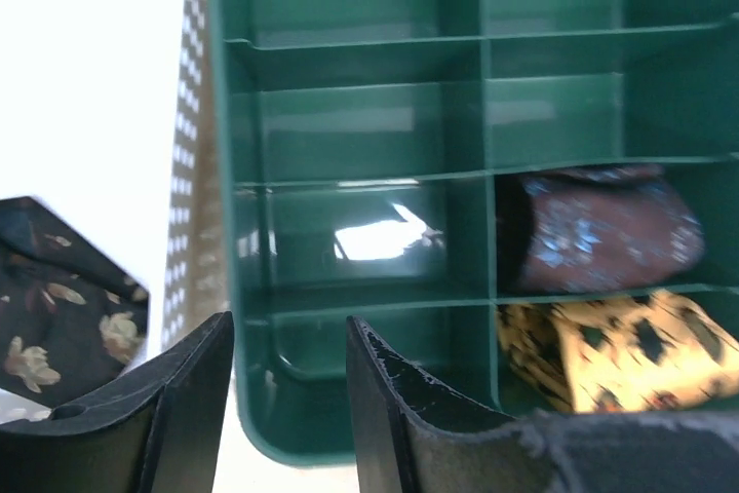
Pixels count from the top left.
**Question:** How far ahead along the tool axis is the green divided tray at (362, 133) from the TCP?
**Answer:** 14.4 centimeters

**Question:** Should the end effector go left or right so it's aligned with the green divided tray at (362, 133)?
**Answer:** right

